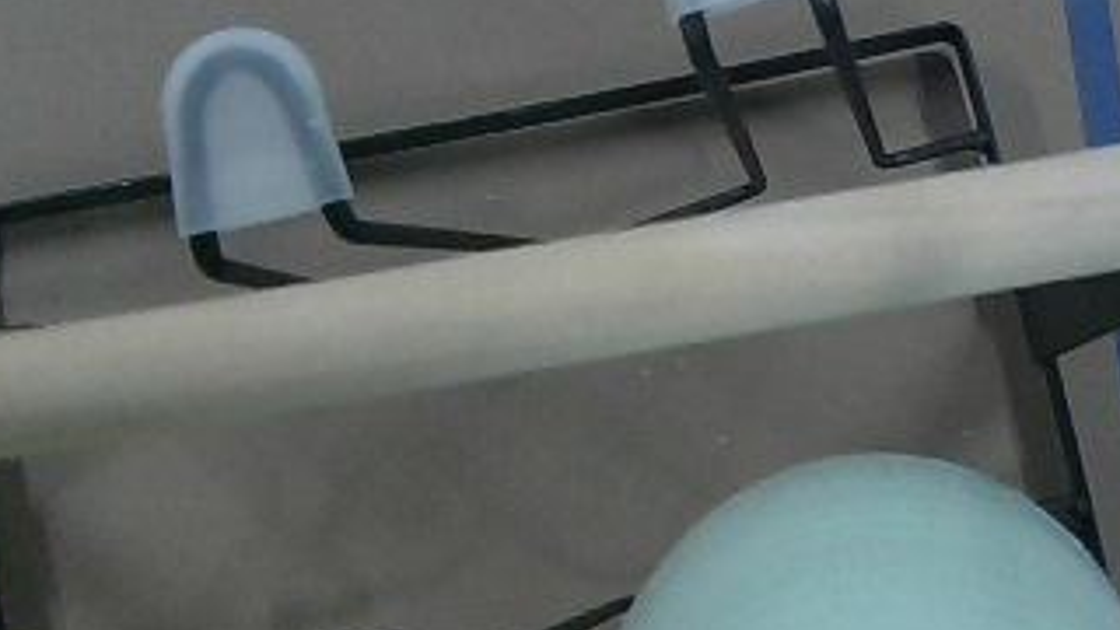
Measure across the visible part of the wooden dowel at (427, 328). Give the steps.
True span ≈ 1.3 cm
Endpoints: (416, 263), (437, 387)
Span in the image = √((437 - 416)² + (387 - 263)²) = 126 px
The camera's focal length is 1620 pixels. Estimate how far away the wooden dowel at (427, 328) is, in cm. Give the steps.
Distance = focal length · true span / span in the image = 1620 · 1.3 / 126 = 16.7 cm
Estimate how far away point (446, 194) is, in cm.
35.9
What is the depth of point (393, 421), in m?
0.348
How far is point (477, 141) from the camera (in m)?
0.361
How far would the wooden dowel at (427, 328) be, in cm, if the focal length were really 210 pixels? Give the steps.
Distance = focal length · true span / span in the image = 210 · 1.3 / 126 = 2.2 cm
